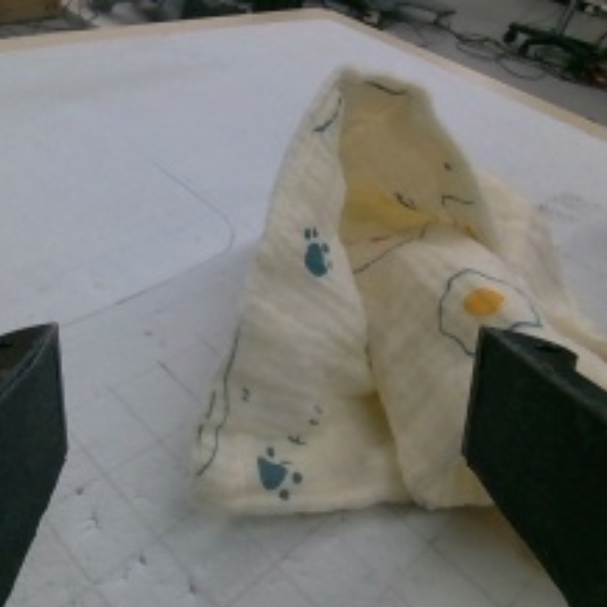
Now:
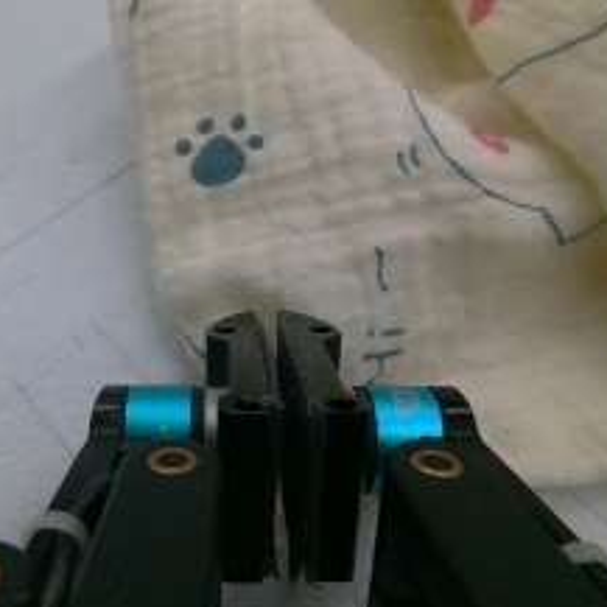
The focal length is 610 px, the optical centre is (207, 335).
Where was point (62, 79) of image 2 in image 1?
[91, 235]
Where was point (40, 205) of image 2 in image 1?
[73, 309]
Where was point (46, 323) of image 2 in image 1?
[75, 380]
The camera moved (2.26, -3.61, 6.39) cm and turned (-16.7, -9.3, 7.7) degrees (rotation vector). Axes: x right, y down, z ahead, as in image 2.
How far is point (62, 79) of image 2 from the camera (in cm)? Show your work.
Match in image 1: (91, 235)
Lens distortion: small
Corrected for the turn = (91, 235) rotated by (16.7, 9.3, -7.7) degrees = (160, 53)
Parallax in x = 160 - 62 = 98 px
Pixels from centre = 160 - 207 = -47 px
Depth = (focal length · move right - pixels from centre · move ahead) / parallax = (610 · 2.26 - (-47) · 6.39) / 98 = (1378.6 - (-300.33)) / 98 = 1678.93 / 98 = 17.1 cm
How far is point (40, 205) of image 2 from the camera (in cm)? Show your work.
Match in image 1: (73, 309)
Lens distortion: small
Corrected for the turn = (73, 309) rotated by (16.7, 9.3, -7.7) degrees = (156, 139)
Parallax in x = 156 - 40 = 116 px
Pixels from centre = 156 - 207 = -51 px
Depth = (focal length · move right - pixels from centre · move ahead) / parallax = (610 · 2.26 - (-51) · 6.39) / 116 = (1378.6 - (-325.89)) / 116 = 1704.49 / 116 = 14.7 cm
